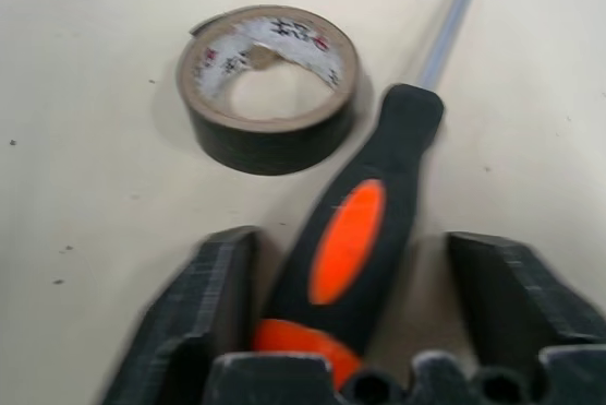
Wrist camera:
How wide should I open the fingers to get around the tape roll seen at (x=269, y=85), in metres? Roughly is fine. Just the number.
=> 0.04
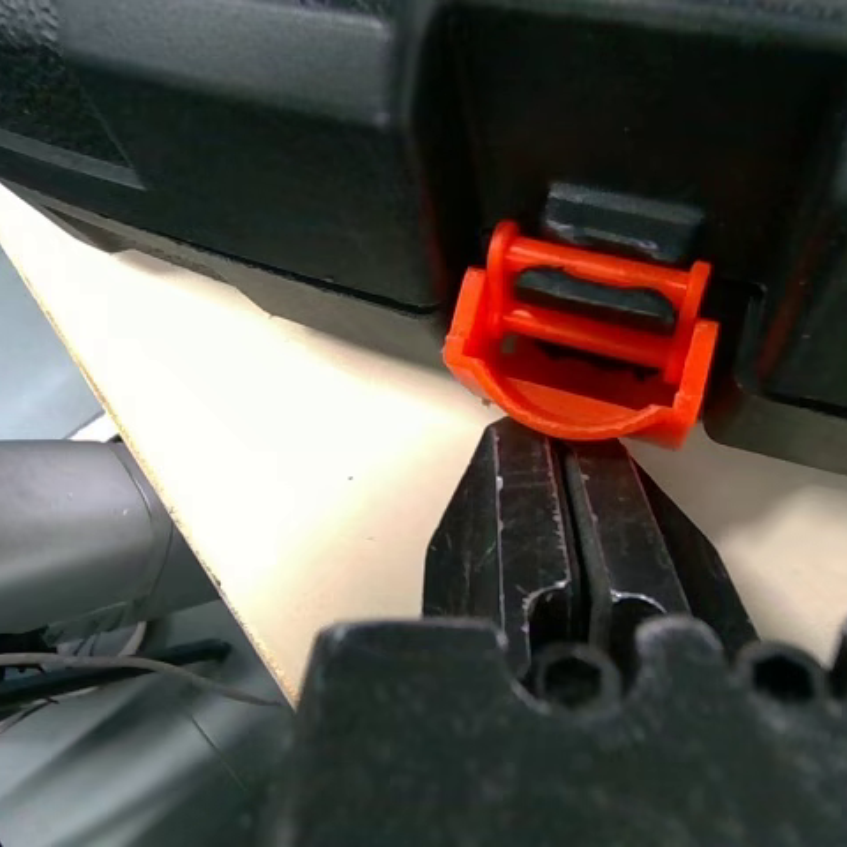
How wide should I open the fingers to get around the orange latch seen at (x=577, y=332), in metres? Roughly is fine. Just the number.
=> 0.03
